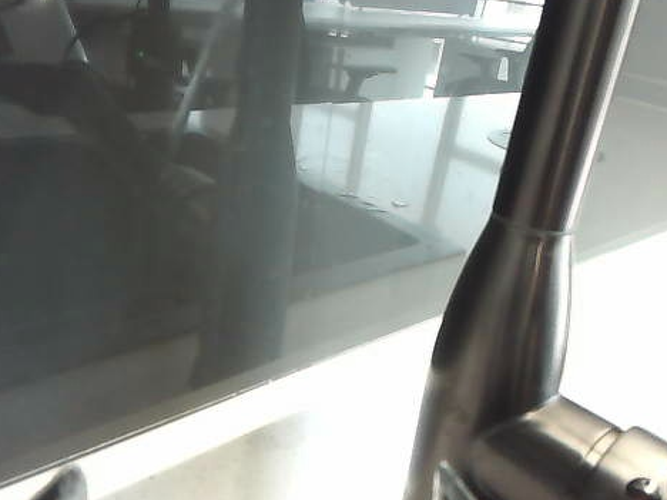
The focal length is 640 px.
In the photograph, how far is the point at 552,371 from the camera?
7.62 inches

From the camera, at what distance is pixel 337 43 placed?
0.211 meters

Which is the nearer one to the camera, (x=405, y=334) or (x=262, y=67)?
(x=262, y=67)

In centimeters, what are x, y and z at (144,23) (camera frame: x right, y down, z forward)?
(-4.9, -5.9, 16.6)

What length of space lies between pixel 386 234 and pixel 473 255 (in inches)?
3.16

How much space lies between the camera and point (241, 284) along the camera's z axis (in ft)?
0.733

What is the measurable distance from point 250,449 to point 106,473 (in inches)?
1.97

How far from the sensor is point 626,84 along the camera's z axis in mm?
372

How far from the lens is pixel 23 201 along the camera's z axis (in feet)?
0.535

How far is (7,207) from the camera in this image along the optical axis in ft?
0.529

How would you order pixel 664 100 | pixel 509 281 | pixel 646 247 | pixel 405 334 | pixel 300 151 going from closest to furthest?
pixel 509 281, pixel 300 151, pixel 405 334, pixel 664 100, pixel 646 247

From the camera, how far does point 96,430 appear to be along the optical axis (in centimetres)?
20.6

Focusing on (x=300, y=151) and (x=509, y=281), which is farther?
(x=300, y=151)

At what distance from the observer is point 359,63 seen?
0.729 feet

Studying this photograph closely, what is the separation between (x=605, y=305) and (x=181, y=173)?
0.327 meters

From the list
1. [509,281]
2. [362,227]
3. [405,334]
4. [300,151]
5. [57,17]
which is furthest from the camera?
[405,334]

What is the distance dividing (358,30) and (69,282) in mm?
122

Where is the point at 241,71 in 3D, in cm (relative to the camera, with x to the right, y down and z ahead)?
(-2.7, -5.3, 19.1)

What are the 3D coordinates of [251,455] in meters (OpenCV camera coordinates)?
(-0.029, 0.072, 0.230)

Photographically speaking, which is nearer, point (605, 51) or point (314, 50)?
point (605, 51)

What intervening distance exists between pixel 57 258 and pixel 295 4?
0.101 metres

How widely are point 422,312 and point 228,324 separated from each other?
11.8cm

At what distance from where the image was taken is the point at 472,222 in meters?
0.311
